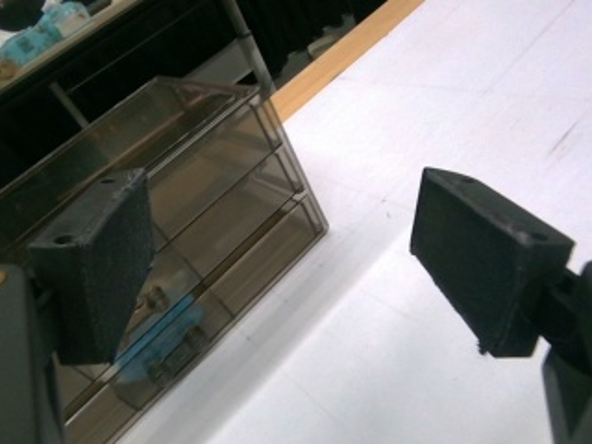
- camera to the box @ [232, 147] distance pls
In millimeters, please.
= 198
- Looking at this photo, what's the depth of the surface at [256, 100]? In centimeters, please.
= 19.5
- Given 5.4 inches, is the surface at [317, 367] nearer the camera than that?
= No.
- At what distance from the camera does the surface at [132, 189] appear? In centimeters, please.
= 9.4
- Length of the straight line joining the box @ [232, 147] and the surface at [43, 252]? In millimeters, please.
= 137
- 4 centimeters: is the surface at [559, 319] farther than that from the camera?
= Yes.
